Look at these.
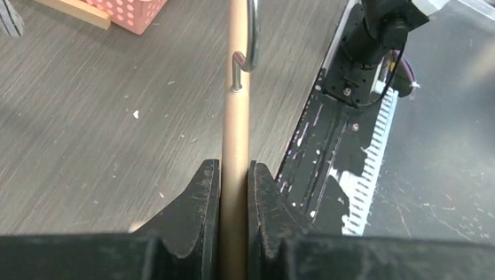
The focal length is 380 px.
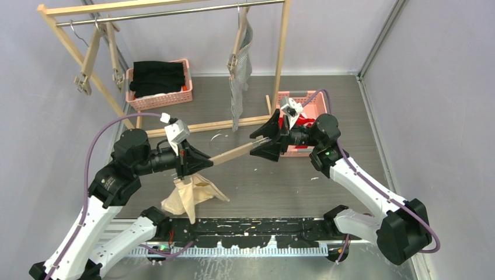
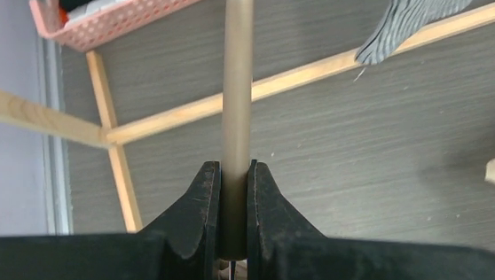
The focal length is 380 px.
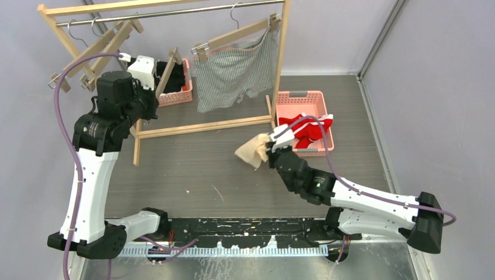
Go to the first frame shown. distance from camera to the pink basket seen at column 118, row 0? 18 in
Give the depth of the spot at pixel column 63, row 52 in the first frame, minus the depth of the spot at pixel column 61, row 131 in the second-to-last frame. 3 in
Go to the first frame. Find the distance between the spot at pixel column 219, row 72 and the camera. 21 in
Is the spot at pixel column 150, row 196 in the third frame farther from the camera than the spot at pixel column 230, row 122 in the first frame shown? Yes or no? yes
